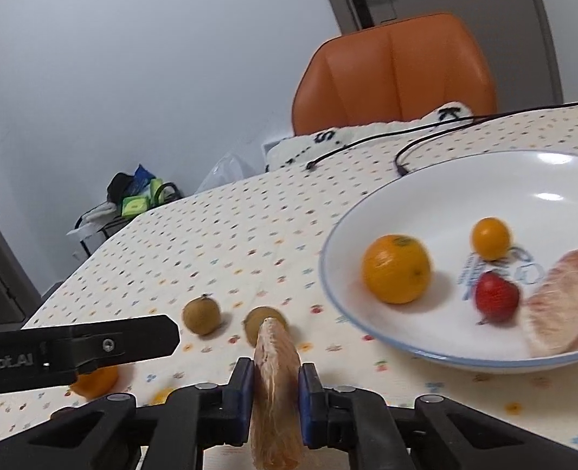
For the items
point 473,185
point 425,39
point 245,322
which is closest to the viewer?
point 245,322

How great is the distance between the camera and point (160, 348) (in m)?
0.149

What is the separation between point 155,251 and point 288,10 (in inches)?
55.88

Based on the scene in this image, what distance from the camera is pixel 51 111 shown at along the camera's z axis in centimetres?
191.6

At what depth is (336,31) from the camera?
150.4 cm

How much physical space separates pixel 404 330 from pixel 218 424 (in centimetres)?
12.6

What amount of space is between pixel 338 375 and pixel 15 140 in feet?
8.562

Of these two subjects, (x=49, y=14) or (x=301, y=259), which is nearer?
(x=301, y=259)

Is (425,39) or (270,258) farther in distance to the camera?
(425,39)

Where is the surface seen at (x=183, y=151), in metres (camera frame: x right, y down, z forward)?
(-0.506, -0.409, 1.897)

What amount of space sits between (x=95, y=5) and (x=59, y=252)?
5.250 feet

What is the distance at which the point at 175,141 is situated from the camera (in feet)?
6.178

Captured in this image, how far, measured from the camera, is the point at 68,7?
1.612 m

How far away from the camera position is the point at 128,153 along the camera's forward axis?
1.958 meters

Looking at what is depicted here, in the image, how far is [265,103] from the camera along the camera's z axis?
1.714m

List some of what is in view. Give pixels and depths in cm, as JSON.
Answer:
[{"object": "red fruit", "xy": [496, 295], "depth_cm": 16.8}, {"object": "peeled pomelo segment", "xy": [276, 402], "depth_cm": 11.3}, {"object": "small kumquat", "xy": [490, 238], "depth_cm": 20.9}]

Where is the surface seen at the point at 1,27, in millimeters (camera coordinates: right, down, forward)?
(-1653, -1271, 1698)

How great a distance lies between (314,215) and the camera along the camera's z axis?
376mm
